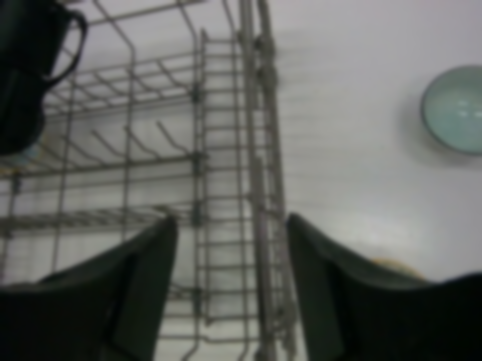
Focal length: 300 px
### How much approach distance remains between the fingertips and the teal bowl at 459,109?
23.0 cm.

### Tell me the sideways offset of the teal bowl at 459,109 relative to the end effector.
28.3 cm right.

